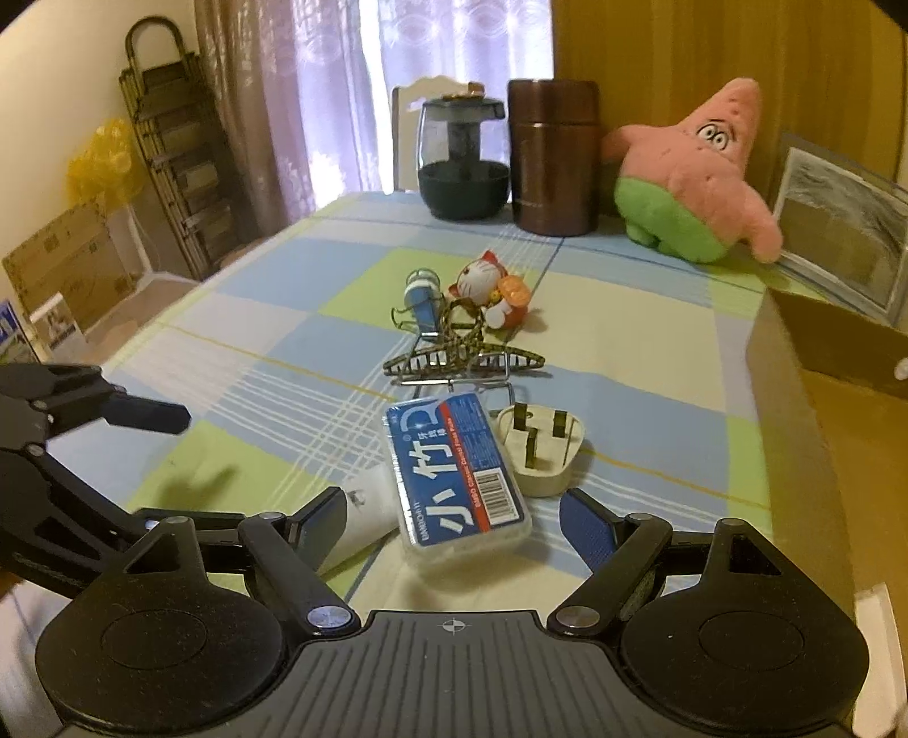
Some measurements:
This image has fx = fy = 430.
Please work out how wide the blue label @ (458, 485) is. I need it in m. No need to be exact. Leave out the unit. 0.05
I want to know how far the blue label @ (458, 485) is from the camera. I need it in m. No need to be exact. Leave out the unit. 0.18
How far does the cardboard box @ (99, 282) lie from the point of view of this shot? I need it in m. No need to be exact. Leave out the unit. 1.02
